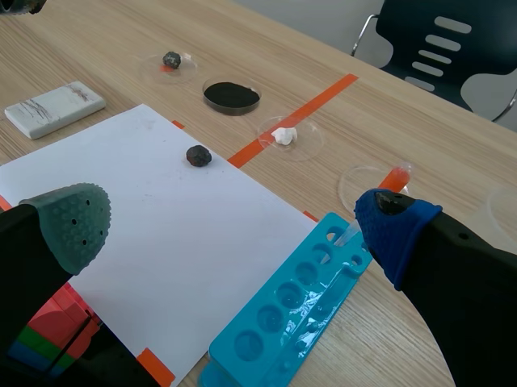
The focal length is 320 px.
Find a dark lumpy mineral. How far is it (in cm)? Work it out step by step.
Pixel: (198, 155)
Endpoints: (192, 146), (204, 165)
Apparent size = sqrt((204 - 192)^2 + (165 - 146)^2) = 22 px
Actual size: about 2.7 cm
Depth = focal length * actual size / apparent size = 320 * 2.7 / 22 = 39.3 cm
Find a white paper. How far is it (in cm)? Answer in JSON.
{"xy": [199, 237], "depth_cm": 32.1}
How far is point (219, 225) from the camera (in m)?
0.33
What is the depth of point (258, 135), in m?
0.43
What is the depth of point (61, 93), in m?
0.42
